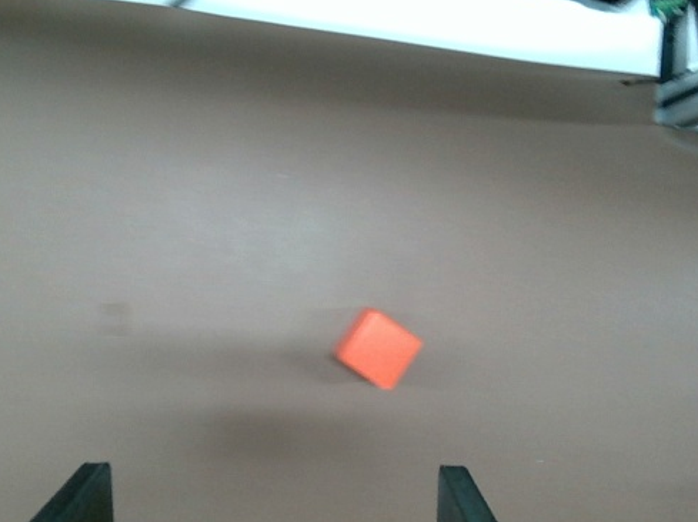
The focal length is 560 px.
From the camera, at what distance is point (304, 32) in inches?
19.68

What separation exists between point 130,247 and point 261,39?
0.721 ft

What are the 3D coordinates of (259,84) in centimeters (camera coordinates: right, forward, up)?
(-8.1, 49.2, 15.8)

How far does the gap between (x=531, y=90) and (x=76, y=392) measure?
19.59 inches

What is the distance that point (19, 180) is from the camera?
0.458m

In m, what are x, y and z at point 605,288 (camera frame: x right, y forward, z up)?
(0.244, 0.542, -0.027)

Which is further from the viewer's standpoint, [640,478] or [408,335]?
[640,478]

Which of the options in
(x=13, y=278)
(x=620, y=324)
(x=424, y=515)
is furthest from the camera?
(x=620, y=324)

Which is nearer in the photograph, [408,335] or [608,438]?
[408,335]

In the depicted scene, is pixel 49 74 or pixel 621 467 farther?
pixel 621 467

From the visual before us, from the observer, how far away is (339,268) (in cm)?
50.1

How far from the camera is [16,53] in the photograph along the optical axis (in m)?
0.459

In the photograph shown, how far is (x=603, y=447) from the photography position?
0.539 m

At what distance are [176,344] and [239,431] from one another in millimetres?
96

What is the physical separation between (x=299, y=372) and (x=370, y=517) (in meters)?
0.149

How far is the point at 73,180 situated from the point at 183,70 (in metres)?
0.136

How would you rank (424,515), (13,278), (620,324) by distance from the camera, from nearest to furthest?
(13,278) < (424,515) < (620,324)

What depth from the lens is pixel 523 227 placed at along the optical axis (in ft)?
1.736

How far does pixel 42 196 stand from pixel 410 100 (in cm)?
33.8

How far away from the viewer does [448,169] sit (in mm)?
519

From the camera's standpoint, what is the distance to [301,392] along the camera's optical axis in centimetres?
49.4

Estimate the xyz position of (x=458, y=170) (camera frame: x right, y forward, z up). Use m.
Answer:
(0.101, 0.520, 0.084)

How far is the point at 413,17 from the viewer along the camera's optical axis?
1.710 ft
